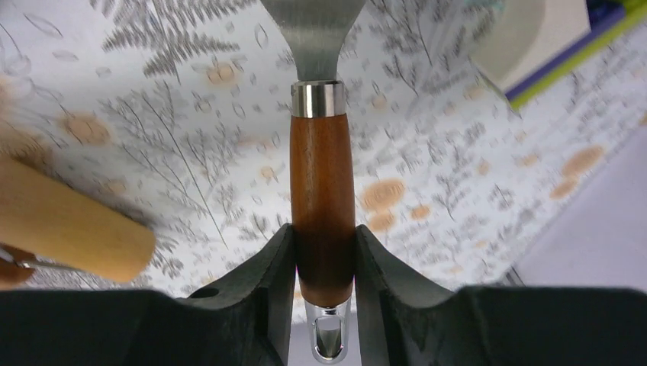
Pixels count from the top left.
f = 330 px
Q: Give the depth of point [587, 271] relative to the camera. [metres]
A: 0.380 m.
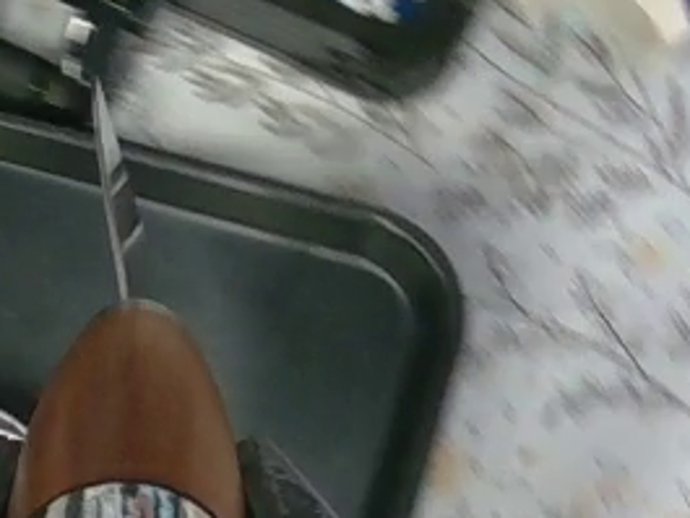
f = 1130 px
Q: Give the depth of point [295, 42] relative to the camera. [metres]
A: 0.363 m.
